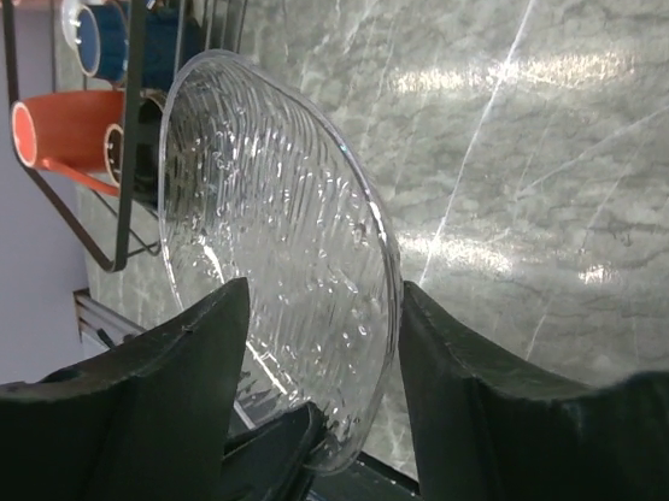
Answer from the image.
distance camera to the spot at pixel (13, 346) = 75.0 cm
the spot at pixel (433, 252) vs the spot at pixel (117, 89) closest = the spot at pixel (433, 252)
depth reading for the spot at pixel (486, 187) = 26.4 cm
